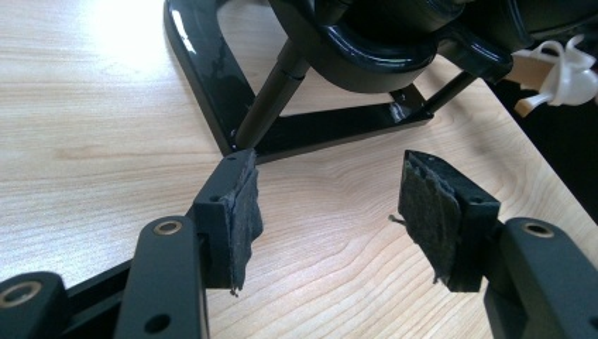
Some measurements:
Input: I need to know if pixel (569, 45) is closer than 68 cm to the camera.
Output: yes
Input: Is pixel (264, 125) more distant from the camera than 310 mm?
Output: no
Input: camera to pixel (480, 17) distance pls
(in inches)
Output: 8.7 in
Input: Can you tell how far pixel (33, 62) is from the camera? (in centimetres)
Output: 16.6 cm
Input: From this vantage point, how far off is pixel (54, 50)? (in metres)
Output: 0.176 m
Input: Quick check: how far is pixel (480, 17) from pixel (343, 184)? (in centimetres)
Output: 15.7 cm
